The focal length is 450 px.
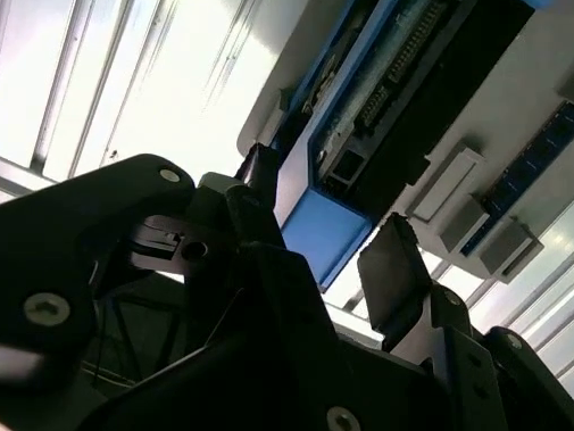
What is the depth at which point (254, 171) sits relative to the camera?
137 mm

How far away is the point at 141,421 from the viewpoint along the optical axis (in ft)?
0.197

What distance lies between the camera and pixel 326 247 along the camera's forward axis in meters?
0.131

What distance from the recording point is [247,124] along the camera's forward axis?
273 mm

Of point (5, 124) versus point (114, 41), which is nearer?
point (114, 41)

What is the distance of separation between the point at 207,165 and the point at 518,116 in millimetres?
191

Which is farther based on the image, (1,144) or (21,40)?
(1,144)

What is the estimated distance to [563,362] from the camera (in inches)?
14.44

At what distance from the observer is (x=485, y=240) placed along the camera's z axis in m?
0.301

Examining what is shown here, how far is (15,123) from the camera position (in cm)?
27.8

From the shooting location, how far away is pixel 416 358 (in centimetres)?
10.5

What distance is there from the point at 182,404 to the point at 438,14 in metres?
0.099

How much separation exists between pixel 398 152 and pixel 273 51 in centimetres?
16.0

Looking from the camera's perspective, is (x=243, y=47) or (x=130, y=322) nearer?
(x=243, y=47)

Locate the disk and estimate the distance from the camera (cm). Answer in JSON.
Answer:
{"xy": [412, 86], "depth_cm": 11.3}

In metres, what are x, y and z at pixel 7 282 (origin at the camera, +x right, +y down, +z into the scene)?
(-0.039, 0.009, 0.063)

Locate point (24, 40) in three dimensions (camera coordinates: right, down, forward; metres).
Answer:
(-0.146, -0.098, 0.256)
